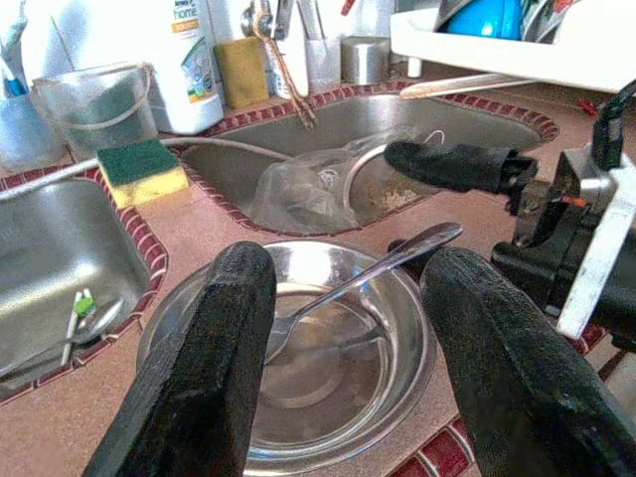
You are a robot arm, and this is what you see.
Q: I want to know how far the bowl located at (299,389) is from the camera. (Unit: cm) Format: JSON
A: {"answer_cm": 20.3}
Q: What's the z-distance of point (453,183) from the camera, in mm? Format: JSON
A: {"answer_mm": 197}
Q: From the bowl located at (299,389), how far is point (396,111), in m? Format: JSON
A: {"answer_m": 0.555}
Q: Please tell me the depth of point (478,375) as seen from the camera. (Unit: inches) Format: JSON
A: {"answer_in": 3.0}
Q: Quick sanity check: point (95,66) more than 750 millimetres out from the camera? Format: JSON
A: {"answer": false}
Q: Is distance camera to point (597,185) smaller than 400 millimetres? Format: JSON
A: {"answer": true}
